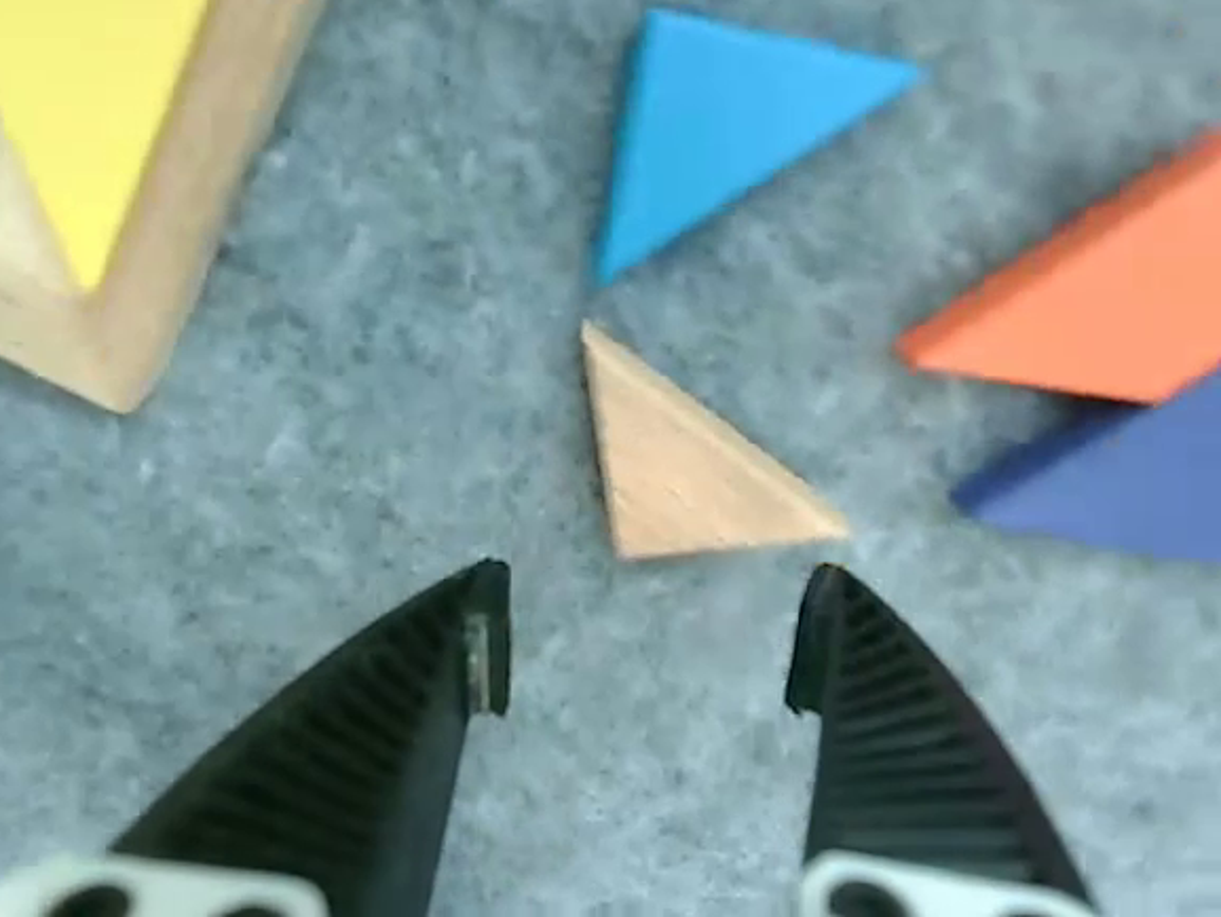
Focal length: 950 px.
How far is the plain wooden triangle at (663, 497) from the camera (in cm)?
13.9
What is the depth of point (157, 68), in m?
0.113
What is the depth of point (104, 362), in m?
0.128
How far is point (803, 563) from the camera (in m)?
0.147
